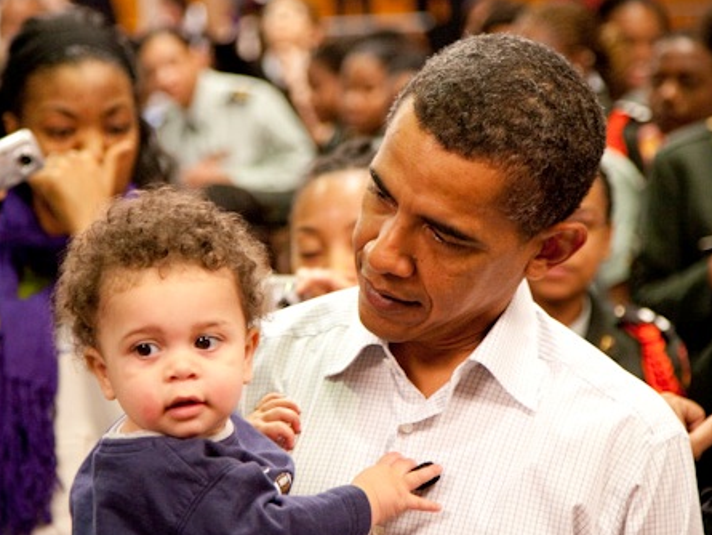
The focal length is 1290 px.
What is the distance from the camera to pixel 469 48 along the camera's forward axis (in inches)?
70.9

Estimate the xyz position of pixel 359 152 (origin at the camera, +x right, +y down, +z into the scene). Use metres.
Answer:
(0.01, -0.28, 3.18)

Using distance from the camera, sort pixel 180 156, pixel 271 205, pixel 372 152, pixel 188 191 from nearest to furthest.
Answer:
1. pixel 188 191
2. pixel 372 152
3. pixel 271 205
4. pixel 180 156

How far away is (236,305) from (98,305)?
19 cm

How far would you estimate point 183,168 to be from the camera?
6.38m

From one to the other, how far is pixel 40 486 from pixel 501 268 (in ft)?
3.47

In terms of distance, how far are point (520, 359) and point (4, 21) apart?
22.1 ft

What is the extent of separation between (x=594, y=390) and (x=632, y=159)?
11.7ft

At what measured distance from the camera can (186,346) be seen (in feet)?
5.62

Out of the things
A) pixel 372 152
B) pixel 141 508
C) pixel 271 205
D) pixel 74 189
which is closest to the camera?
pixel 141 508

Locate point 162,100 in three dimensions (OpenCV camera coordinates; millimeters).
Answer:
(-1037, -895, 6969)

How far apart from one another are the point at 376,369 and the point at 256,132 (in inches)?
191

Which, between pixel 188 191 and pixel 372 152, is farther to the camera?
pixel 372 152

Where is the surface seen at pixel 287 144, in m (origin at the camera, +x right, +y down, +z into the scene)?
(-0.35, -0.62, 6.61)

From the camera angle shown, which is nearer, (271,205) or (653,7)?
(271,205)

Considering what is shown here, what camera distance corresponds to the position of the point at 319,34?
967 cm

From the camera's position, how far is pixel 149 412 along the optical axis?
1678 millimetres

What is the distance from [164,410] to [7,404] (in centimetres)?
84

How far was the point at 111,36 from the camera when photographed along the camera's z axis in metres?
2.83

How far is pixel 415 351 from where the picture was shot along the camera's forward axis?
191 centimetres

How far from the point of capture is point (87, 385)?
8.12ft

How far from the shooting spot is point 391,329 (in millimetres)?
1794

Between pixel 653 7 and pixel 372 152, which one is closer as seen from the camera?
pixel 372 152
